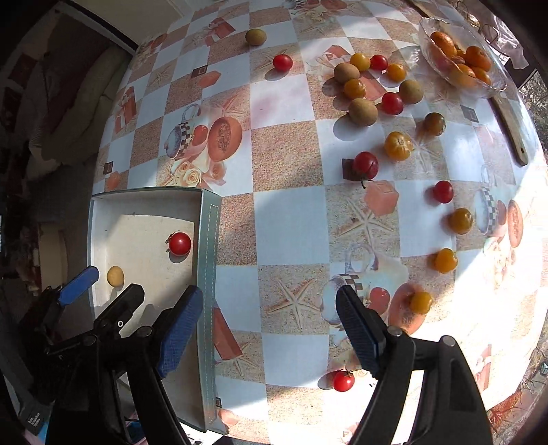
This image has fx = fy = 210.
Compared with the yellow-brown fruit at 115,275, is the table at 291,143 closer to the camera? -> yes
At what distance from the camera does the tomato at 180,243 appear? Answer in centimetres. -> around 18.8 centimetres
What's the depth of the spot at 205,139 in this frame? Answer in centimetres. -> around 20.7 centimetres
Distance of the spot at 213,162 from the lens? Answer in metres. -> around 0.203 metres
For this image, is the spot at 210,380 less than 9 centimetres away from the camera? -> no
